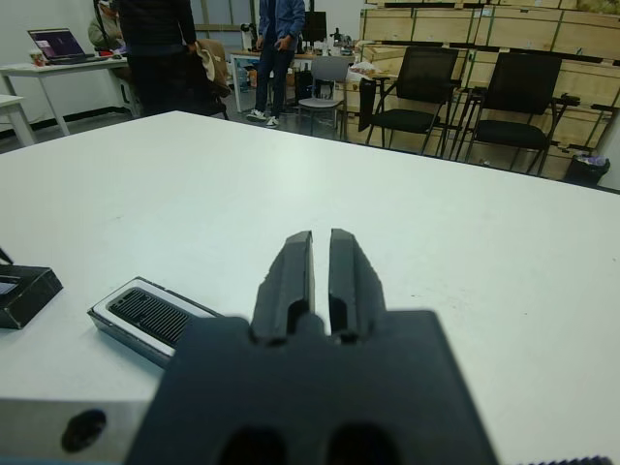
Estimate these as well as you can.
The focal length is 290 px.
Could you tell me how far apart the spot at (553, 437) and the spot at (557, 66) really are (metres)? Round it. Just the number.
2.6
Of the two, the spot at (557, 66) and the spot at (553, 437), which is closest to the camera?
spot at (553, 437)
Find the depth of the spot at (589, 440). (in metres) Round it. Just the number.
0.2
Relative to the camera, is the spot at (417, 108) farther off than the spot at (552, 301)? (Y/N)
Y.
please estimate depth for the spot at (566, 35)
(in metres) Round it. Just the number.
1.9
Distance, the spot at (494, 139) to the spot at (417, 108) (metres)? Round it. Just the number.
0.8
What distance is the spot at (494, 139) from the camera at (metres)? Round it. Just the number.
2.0
